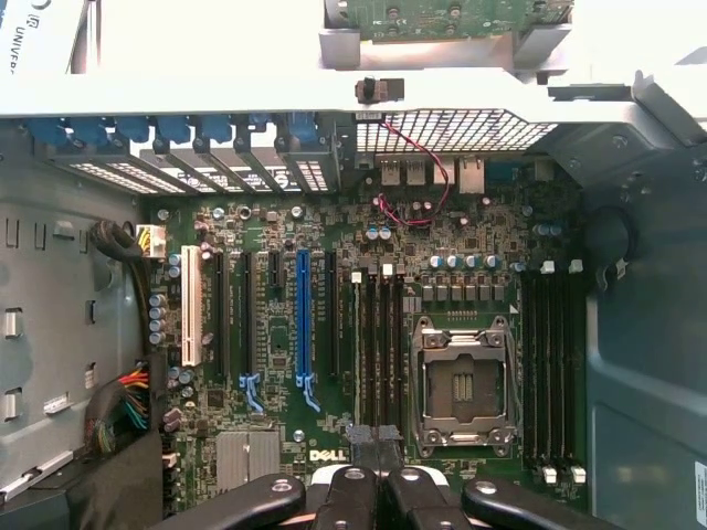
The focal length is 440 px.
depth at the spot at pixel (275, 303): 32.5 centimeters
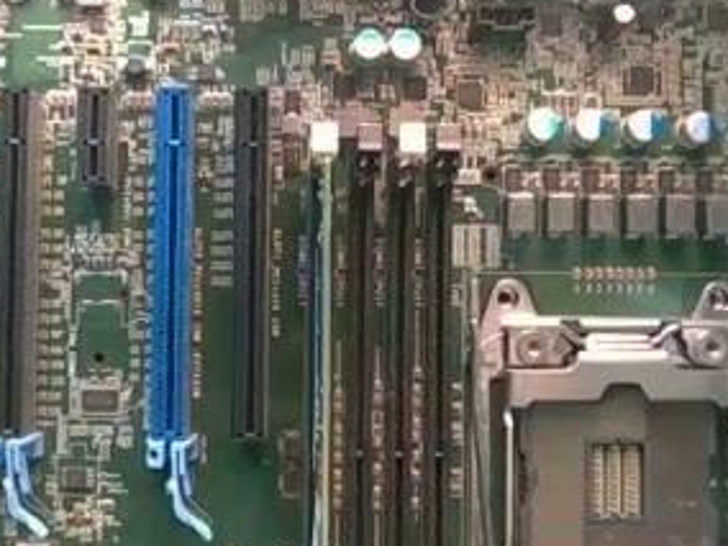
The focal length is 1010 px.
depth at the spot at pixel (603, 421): 27.1 centimeters
